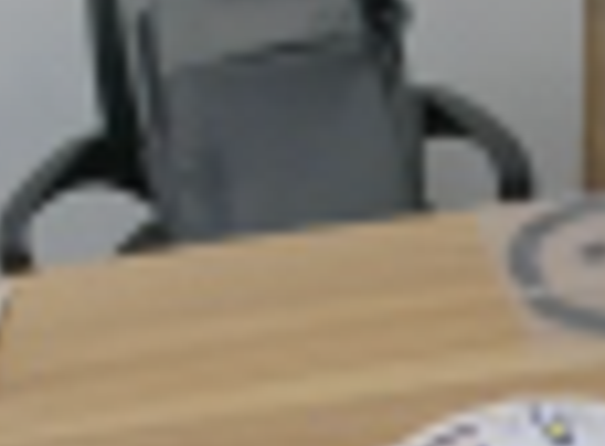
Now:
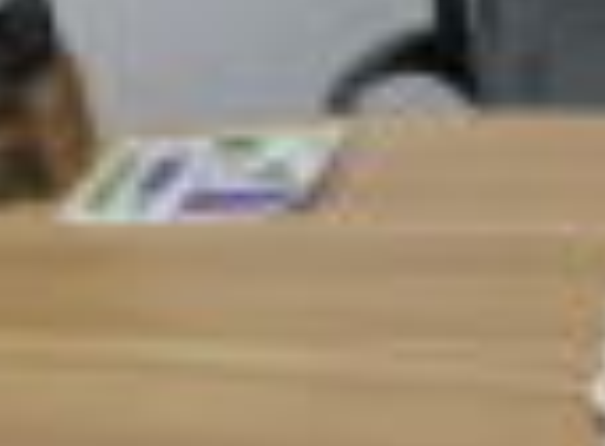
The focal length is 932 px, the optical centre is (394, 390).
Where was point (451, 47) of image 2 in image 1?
[122, 152]
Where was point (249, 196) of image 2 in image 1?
out of view
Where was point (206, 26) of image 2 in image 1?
out of view
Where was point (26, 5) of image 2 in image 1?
out of view
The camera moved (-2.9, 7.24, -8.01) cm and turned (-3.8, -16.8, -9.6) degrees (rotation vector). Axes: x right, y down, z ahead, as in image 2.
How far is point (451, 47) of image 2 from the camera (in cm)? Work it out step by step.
Match in image 1: (122, 152)
Lens distortion: too large to triangulate
Depth by eye ≈ 132.9 cm
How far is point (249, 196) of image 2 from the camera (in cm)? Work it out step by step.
Match in image 1: out of view, so can't triangulate
Depth by eye ≈ 64.5 cm
